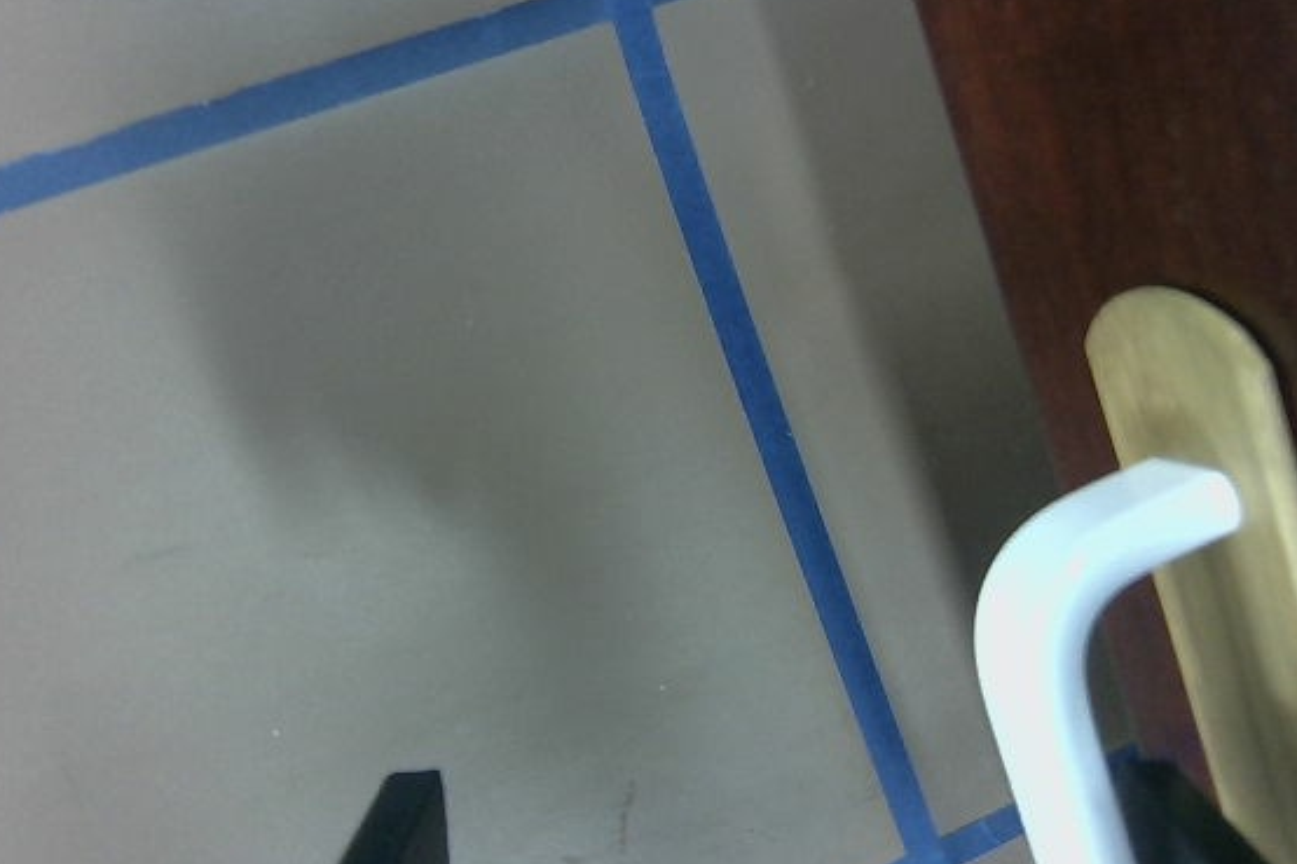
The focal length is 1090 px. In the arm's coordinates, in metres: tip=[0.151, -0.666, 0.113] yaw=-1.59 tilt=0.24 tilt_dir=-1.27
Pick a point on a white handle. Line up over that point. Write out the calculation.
White handle: pixel (1078, 703)
Going straight down, the gripper lands at: (636, 615)
Error right in the image ≈ 0.033 m
Error up in the image ≈ 0.019 m (measured in the arm's xy plane; from this camera angle, the point appears below the landing spot)
Image right, in the arm's axes = (cos(yaw), sin(yaw)) = (cos(-1.59), sin(-1.59)) = (-0.019, -1.000)
Image up, in the arm's axes = (-sin(yaw), cos(yaw)) = (1.000, -0.019)
Move = error right × image right + error up × image up = 0.033 × (-0.019, -1.000) + 0.019 × (1.000, -0.019) = (0.018, -0.033) m
Goal = tip + move = (0.151, -0.666) + (0.018, -0.033) = (0.169, -0.699) m
Length of the move = √(0.018² + (-0.033)²) = 0.038 m
Lined up before the move (within 0.02 m)? 0.038 ≥ 0.02, so no
